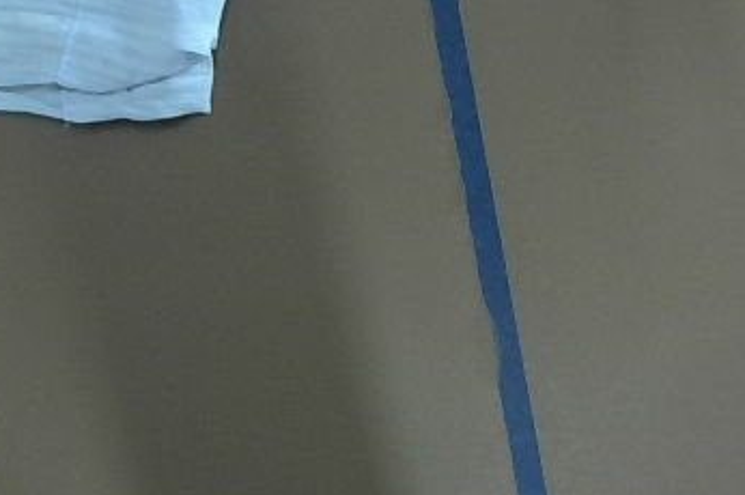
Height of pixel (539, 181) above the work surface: 0 mm
